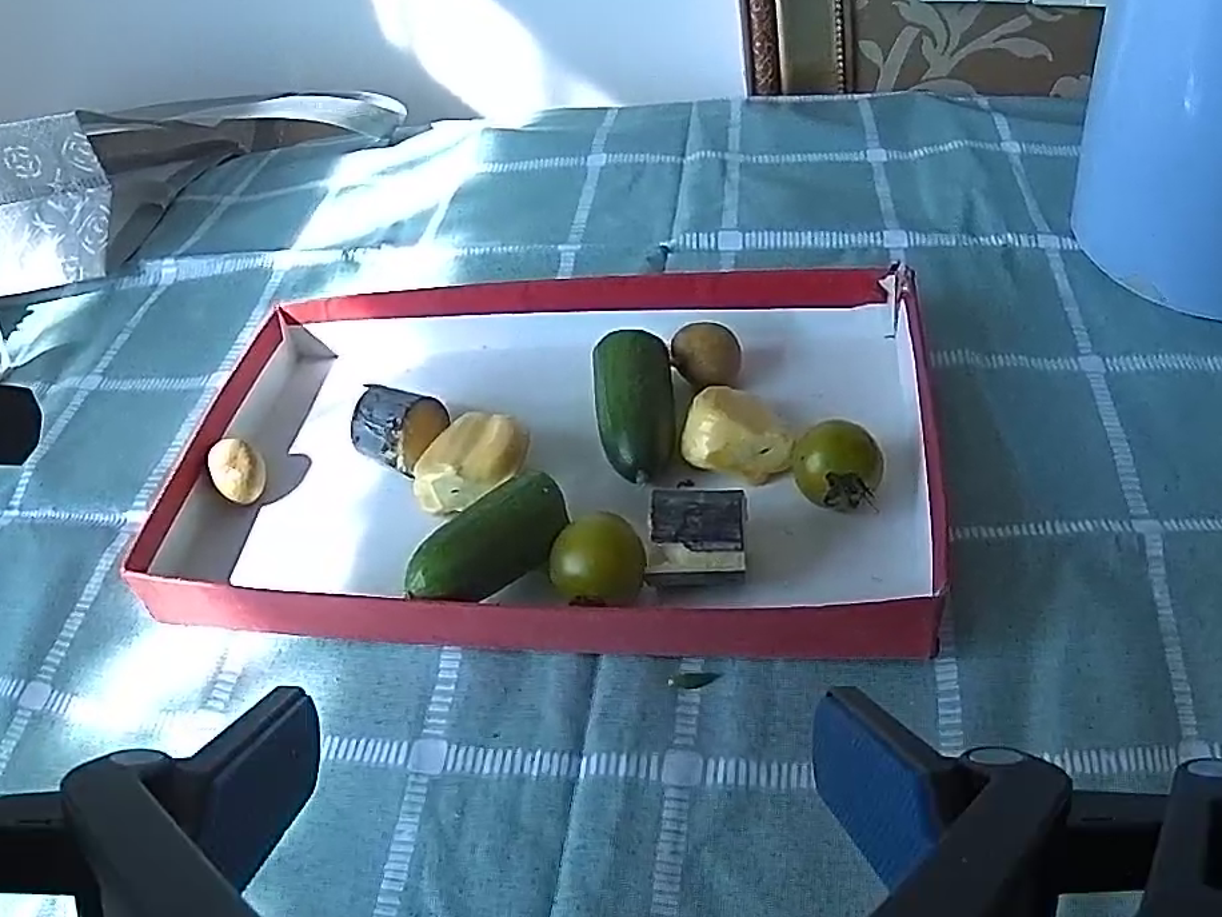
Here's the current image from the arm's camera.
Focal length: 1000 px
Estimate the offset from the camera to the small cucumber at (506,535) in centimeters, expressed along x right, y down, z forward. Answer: [-2.2, 2.5, 35.4]
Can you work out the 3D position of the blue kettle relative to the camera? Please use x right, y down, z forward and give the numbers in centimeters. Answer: [31.2, -13.4, 39.4]
